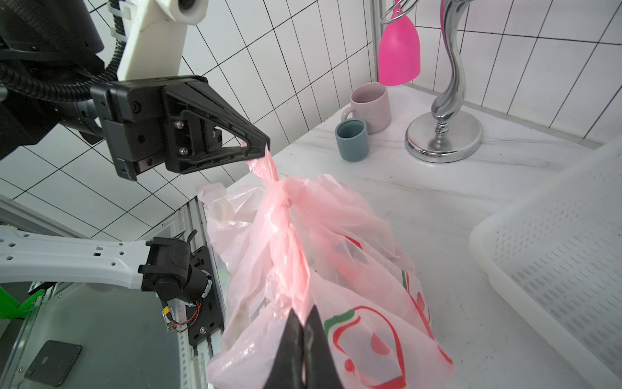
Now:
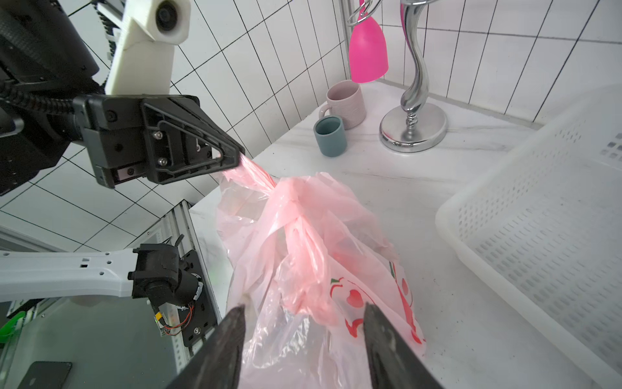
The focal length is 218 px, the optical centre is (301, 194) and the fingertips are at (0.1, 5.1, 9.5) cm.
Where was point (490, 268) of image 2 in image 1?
[530, 300]
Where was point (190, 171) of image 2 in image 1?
[213, 161]
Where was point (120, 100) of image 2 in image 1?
[143, 89]
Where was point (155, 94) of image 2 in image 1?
[168, 77]
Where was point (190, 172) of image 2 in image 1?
[212, 162]
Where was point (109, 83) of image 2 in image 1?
[122, 66]
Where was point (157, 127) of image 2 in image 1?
[180, 117]
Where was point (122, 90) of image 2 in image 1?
[137, 74]
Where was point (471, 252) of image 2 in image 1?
[507, 279]
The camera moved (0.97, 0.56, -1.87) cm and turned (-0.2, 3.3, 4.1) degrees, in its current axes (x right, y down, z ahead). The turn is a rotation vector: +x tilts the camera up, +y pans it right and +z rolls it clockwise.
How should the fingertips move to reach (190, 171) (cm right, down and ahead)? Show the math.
Match in image 1: (213, 161)
Lens distortion: small
With the camera's turn undone = (213, 161) rotated by (0.2, -3.3, -4.1) degrees = (196, 166)
Shift in x = 196 - 190 = 6 px, too small to triangulate
Estimated depth: about 19.5 cm
Right of the camera: about -10.0 cm
Down from the camera: about -1.9 cm
Offset = (right, down, depth) - fingertips = (-10.0, -1.9, 19.5) - (0.1, 5.1, 9.5) = (-10.1, -7.0, 10.0) cm
Between the fingers? no
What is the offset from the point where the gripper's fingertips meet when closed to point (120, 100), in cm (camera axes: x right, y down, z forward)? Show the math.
Match in image 1: (143, 89)
Lens distortion: small
With the camera's turn undone = (143, 89) rotated by (0.2, -3.3, -4.1) degrees = (115, 96)
Shift in x = 115 - 120 = -5 px, too small to triangulate
Estimated depth: about 15.8 cm
Right of the camera: about -13.2 cm
Down from the camera: about -6.4 cm
Offset = (right, down, depth) - fingertips = (-13.2, -6.4, 15.8) - (0.1, 5.1, 9.5) = (-13.3, -11.5, 6.3) cm
Between the fingers? no
